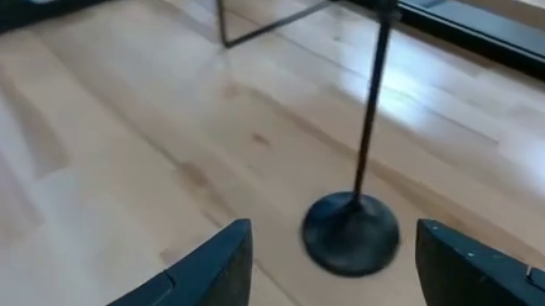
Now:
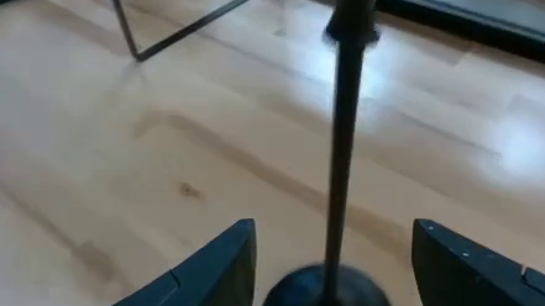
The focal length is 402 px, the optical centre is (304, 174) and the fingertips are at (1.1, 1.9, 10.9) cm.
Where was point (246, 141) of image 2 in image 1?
[305, 112]
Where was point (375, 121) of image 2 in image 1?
[406, 110]
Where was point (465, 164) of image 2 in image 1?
[470, 147]
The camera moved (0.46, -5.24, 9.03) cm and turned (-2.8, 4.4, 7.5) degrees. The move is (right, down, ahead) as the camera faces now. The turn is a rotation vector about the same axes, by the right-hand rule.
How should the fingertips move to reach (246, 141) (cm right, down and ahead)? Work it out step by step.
Match in image 1: (305, 112)
Lens distortion: small
Without the rotation = (305, 112) rotated by (2.8, -4.4, -7.5) degrees = (265, 94)
Shift in y = 94 - 141 = -47 px
Pixels from centre = 94 - 174 = -80 px
Depth = (focal length · move down - pixels from centre · move ahead) / shift = (402 · (-5.24) - (-80) · 9.03) / (-47) = (-2106.48 - (-722.4)) / (-47) = -1384.08 / (-47) = 29.4 cm
Right of the camera = (x - centre x) · depth / focal length = (246 - 304) · 29.4 / 402 = -4.2 cm
Down from the camera = (y - centre y) · depth / focal length = (141 - 174) · 29.4 / 402 = -2.4 cm
Offset = (right, down, depth) - fingertips = (-4.2, -2.4, 29.4) - (1.1, 1.9, 10.9) = (-5.3, -4.3, 18.5) cm
Is that point where the fingertips would close? no
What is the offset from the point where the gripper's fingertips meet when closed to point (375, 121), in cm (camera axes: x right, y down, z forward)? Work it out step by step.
Match in image 1: (406, 110)
Lens distortion: small
Without the rotation = (406, 110) rotated by (2.8, -4.4, -7.5) degrees = (364, 80)
Shift in y = 80 - 121 = -41 px
Pixels from centre = 80 - 174 = -94 px
Depth = (focal length · move down - pixels from centre · move ahead) / shift = (402 · (-5.24) - (-94) · 9.03) / (-41) = (-2106.48 - (-848.82)) / (-41) = -1257.66 / (-41) = 30.7 cm
Right of the camera = (x - centre x) · depth / focal length = (375 - 304) · 30.7 / 402 = 5.4 cm
Down from the camera = (y - centre y) · depth / focal length = (121 - 174) · 30.7 / 402 = -4.0 cm
Offset = (right, down, depth) - fingertips = (5.4, -4.0, 30.7) - (1.1, 1.9, 10.9) = (4.3, -5.9, 19.8) cm
Is that point where the fingertips would close? no
